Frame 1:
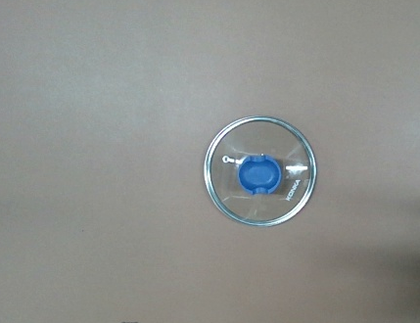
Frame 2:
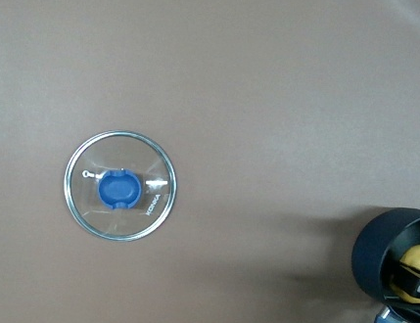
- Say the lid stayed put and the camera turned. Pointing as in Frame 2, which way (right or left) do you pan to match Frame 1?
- Left.
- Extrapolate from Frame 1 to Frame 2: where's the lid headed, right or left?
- Left.
